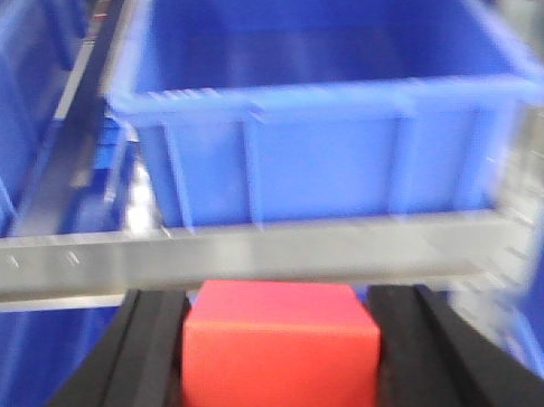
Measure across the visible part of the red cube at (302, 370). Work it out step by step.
Real size ~ 3.4 cm
Opposite edges: (183, 370), (377, 370)
Size in pixels = 377 - 183 = 194 px
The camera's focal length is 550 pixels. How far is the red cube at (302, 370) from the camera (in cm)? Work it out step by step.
Distance = focal length * real size / size in pixels = 550 * 3.4 / 194 = 9.6 cm
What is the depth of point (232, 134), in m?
0.468
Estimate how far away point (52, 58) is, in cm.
72.5
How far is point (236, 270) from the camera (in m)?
0.563
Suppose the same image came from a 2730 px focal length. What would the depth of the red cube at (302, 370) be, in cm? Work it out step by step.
Distance = focal length * real size / size in pixels = 2730 * 3.4 / 194 = 47.8 cm
